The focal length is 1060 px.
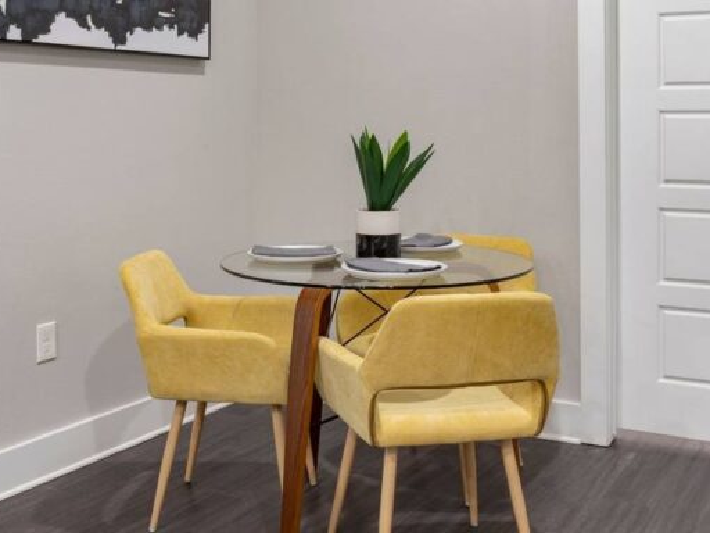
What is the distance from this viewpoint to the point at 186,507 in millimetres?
2985

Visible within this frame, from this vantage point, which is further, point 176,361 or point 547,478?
point 547,478

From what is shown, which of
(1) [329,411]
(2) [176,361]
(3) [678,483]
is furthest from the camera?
(1) [329,411]

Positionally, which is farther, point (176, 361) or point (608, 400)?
point (608, 400)

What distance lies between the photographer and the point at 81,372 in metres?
3.37

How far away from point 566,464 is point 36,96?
2.00 metres

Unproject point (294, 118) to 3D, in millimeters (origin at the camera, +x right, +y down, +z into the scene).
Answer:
(-236, -575, 4123)

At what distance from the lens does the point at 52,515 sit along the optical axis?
291 centimetres

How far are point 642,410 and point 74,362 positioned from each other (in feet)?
6.36

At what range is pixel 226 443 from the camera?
3593mm

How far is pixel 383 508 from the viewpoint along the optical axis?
2401 millimetres

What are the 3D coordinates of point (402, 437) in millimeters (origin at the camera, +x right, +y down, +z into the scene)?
(105, 378, 2350)

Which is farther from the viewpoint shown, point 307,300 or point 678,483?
point 678,483

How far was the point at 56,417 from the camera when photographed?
10.8 feet

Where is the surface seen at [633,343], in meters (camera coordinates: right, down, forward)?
(0.96, 0.27, 3.71)

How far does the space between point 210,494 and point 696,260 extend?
177 cm

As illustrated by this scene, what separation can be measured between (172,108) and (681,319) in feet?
6.20

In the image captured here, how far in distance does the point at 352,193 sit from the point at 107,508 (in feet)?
5.18

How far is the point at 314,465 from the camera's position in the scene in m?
3.20

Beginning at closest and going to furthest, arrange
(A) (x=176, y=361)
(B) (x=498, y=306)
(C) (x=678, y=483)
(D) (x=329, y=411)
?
(B) (x=498, y=306)
(A) (x=176, y=361)
(C) (x=678, y=483)
(D) (x=329, y=411)

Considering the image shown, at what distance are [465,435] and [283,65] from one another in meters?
2.16

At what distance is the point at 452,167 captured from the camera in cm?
384

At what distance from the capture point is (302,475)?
2.61m
